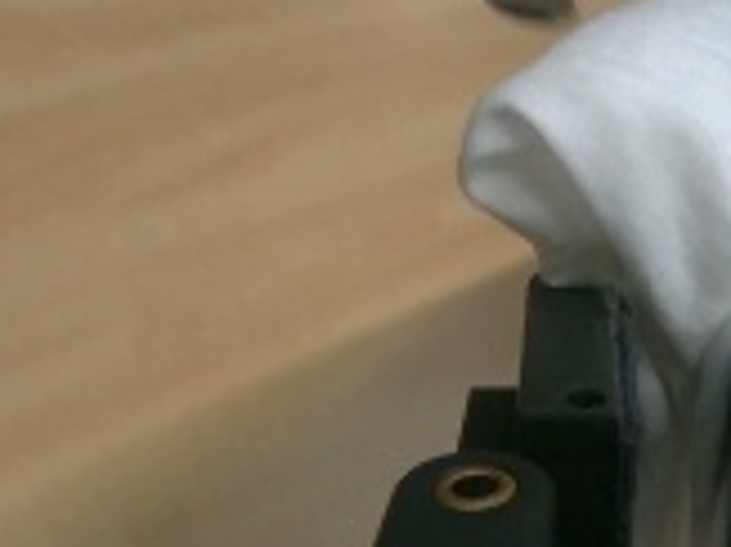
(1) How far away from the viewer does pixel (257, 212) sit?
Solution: 33.9 centimeters
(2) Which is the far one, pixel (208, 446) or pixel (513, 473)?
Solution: pixel (208, 446)
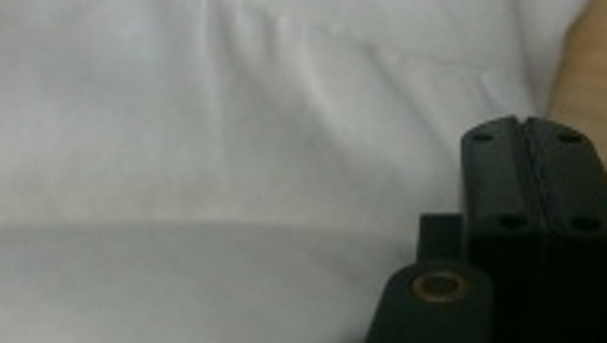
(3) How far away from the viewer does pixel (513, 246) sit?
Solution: 7.4 centimeters
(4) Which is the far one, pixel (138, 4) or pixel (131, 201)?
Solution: pixel (138, 4)
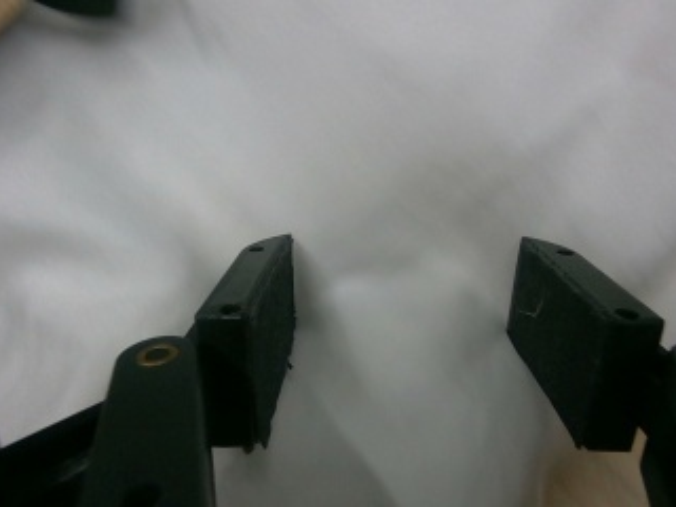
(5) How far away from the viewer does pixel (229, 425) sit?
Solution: 7.6 centimeters
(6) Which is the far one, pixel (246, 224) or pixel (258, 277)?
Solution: pixel (246, 224)
